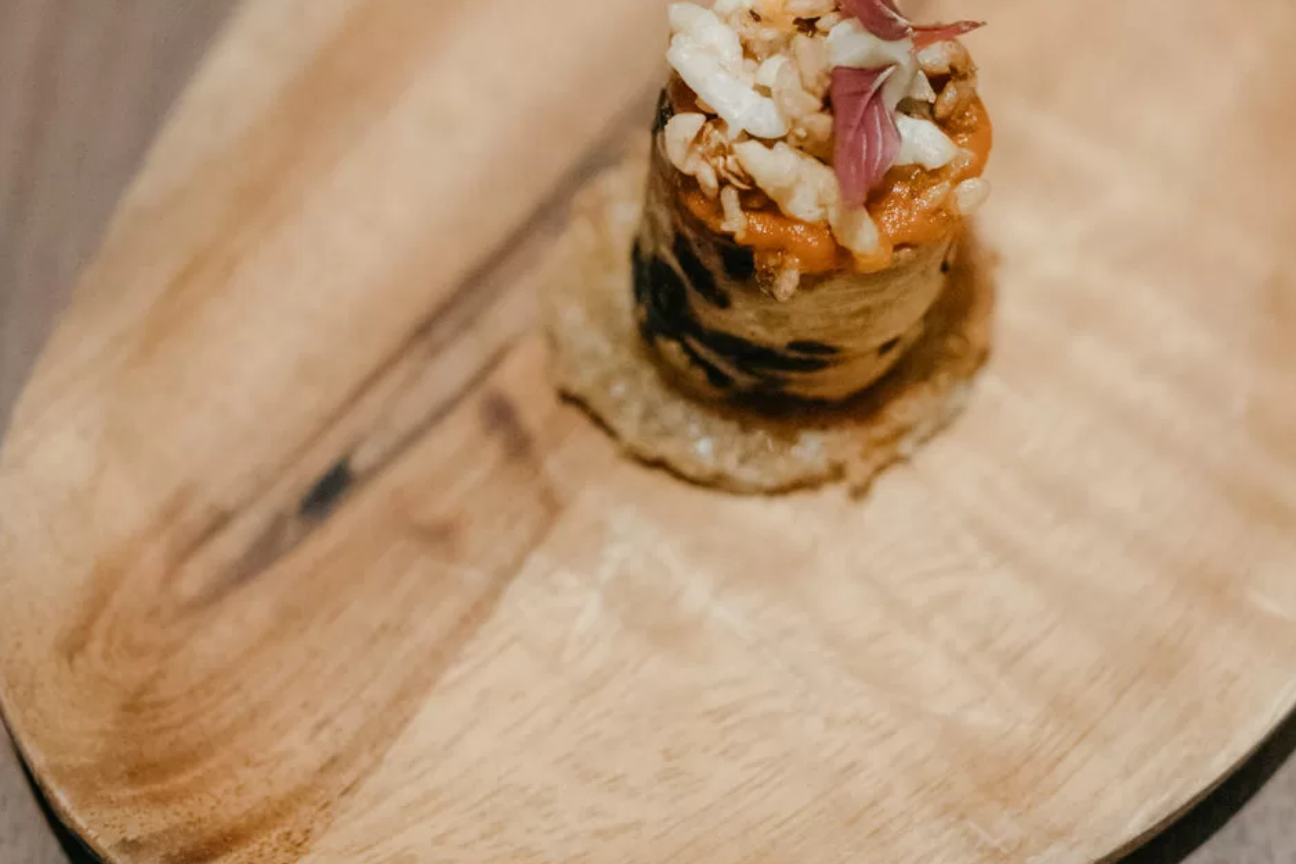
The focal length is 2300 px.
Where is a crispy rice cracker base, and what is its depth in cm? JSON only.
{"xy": [734, 430], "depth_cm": 26.8}
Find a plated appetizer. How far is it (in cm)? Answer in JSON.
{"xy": [788, 237], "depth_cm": 23.6}
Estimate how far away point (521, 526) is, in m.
0.260
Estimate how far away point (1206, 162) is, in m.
0.284
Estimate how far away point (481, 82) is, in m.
0.289
